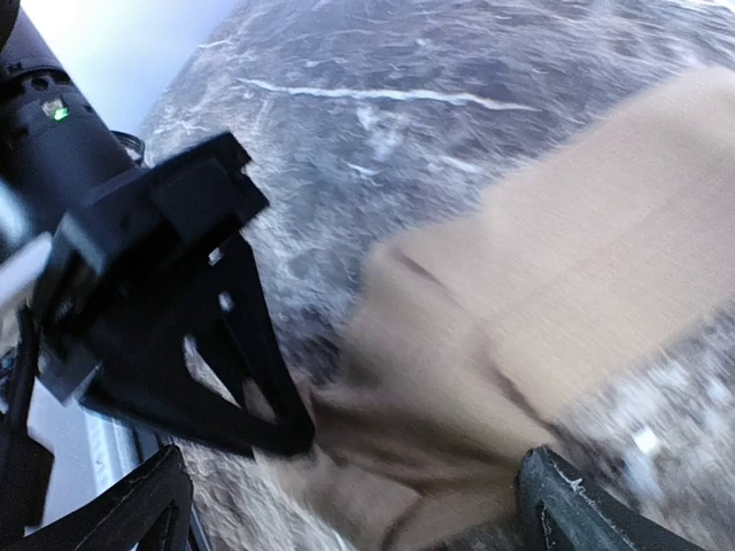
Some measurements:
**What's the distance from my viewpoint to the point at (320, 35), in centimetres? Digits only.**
26.2

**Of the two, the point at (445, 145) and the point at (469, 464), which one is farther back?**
point at (445, 145)

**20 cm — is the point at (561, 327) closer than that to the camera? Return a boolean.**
True

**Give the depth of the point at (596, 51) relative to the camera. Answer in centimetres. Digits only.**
12.6

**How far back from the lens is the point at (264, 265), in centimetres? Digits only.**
19.7

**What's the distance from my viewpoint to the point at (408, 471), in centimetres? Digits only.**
11.8

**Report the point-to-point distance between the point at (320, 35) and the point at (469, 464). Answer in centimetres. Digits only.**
29.4

